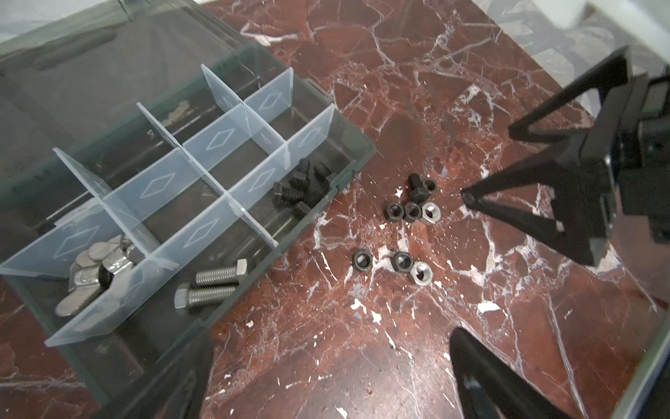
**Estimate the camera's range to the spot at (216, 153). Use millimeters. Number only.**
260

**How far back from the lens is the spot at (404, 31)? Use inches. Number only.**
16.2

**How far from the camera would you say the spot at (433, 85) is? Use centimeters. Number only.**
37.8

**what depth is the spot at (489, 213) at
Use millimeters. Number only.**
174

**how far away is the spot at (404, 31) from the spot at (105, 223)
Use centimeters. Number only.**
48.9

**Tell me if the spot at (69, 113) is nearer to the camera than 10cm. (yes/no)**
No

